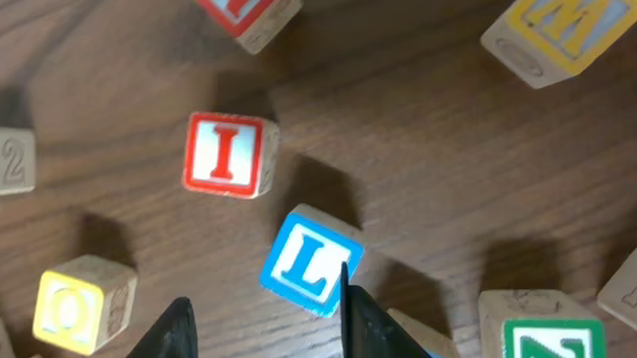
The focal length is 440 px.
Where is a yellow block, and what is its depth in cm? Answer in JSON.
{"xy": [67, 314], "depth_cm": 18.2}
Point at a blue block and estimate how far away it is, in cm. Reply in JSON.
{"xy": [312, 248], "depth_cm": 15.8}
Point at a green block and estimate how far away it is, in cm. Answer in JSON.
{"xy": [554, 349], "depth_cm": 14.1}
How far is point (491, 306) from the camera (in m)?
0.161
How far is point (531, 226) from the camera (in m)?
0.170
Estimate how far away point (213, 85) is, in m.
0.197
